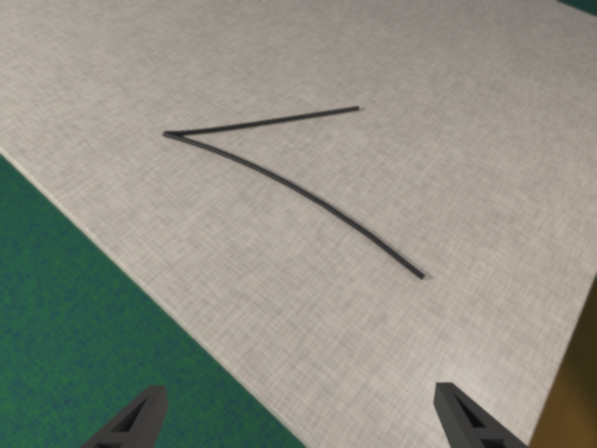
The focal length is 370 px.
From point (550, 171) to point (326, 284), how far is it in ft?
0.989

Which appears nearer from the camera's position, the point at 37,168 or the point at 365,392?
the point at 365,392

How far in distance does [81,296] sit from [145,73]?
0.802m

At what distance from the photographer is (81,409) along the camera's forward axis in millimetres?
886

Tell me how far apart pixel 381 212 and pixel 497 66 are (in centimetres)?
33.0

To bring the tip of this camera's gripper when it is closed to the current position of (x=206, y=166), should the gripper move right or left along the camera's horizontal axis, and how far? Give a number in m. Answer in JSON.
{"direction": "left", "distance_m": 0.096}

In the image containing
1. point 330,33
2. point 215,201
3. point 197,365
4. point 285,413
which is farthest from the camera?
point 197,365

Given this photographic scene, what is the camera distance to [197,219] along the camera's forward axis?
35.3 cm

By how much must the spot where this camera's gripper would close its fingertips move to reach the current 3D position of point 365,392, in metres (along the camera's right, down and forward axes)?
(0.049, 0.075, 0.167)

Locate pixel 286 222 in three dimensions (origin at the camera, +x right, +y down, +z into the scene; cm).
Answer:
(-1.1, -0.1, 35.9)

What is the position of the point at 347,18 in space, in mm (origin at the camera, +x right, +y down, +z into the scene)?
(75, -315, 572)

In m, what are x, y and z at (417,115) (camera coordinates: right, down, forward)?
(0.146, -0.134, 0.460)

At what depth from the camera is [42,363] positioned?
0.934 metres

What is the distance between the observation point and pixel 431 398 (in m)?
0.282

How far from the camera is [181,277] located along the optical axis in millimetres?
320

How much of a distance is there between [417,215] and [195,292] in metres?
0.225

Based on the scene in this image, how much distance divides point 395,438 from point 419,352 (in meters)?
0.066

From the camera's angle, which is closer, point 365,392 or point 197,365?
point 365,392

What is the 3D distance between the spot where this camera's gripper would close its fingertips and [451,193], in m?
0.335

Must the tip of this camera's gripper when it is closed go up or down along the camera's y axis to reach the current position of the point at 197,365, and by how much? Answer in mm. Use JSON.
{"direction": "down", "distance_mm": 311}

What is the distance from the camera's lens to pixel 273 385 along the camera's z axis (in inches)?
10.97

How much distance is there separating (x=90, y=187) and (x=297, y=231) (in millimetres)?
206

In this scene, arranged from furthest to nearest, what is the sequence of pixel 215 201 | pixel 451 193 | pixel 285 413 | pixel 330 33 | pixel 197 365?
pixel 197 365, pixel 330 33, pixel 451 193, pixel 215 201, pixel 285 413

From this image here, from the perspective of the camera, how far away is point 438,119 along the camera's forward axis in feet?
1.507

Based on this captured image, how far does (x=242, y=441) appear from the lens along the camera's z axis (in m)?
0.876

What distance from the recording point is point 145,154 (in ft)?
1.287
